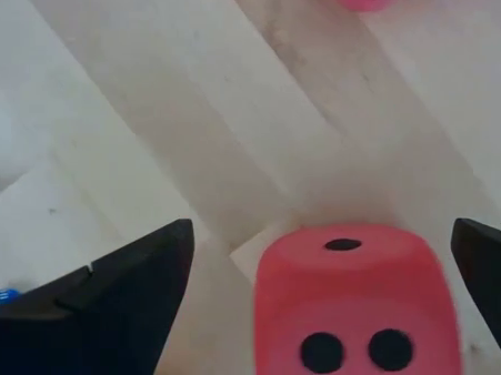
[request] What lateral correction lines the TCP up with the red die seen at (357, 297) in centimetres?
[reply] 1.2 cm right.
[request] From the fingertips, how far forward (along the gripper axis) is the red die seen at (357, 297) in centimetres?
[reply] 0.7 cm.
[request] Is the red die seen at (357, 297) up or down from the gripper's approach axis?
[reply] Down.
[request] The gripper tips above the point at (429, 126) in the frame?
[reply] No.
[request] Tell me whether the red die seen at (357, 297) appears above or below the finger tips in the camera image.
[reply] Below.
